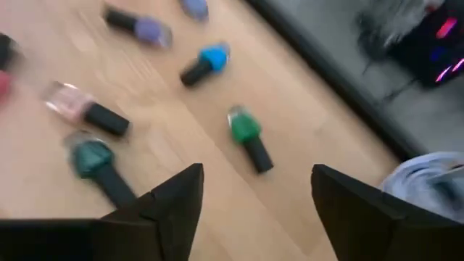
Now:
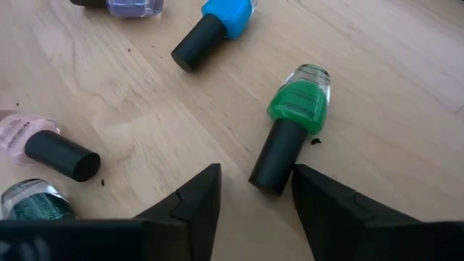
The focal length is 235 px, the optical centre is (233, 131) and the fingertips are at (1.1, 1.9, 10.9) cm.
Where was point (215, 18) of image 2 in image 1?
[207, 60]
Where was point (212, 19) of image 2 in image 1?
[205, 60]
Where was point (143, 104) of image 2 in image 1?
[155, 99]
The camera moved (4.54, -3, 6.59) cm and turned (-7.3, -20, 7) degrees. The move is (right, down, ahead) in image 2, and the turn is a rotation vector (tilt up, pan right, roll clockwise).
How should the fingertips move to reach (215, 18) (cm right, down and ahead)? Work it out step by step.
Same point in image 1: (207, 60)
Lens distortion: small
Without the rotation = (207, 60) rotated by (7.3, 20, -7) degrees = (280, 23)
Disparity in x = 280 − 215 = 65 px
Pixels from centre = 280 − 233 = 47 px
Depth = (focal length × move right − pixels from centre × move ahead) / disparity = (235 × 4.54 − 47 × 6.59) / 65 = (1066.9 − 309.73) / 65 = 757.17 / 65 = 11.6 cm
Right of the camera = (x − centre x) × depth / focal length = (215 − 233) × 11.6 / 235 = -0.9 cm
Down from the camera = (y − centre y) × depth / focal length = (18 − 131) × 11.6 / 235 = -5.6 cm
Offset = (right, down, depth) − fingertips = (-0.9, -5.6, 11.6) − (1.1, 1.9, 10.9) = (-2.0, -7.5, 0.7) cm
If I closed now, would that point be between the fingertips? no
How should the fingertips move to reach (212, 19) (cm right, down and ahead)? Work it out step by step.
Same point in image 1: (205, 60)
Lens distortion: small
Without the rotation = (205, 60) rotated by (7.3, 20, -7) degrees = (278, 23)
Disparity in x = 278 − 212 = 66 px
Pixels from centre = 278 − 233 = 45 px
Depth = (focal length × move right − pixels from centre × move ahead) / disparity = (235 × 4.54 − 45 × 6.59) / 66 = (1066.9 − 296.55) / 66 = 770.35 / 66 = 11.7 cm
Right of the camera = (x − centre x) × depth / focal length = (212 − 233) × 11.7 / 235 = -1.0 cm
Down from the camera = (y − centre y) × depth / focal length = (19 − 131) × 11.7 / 235 = -5.6 cm
Offset = (right, down, depth) − fingertips = (-1.0, -5.6, 11.7) − (1.1, 1.9, 10.9) = (-2.1, -7.5, 0.8) cm
If I closed now, would that point be between the fingertips? no
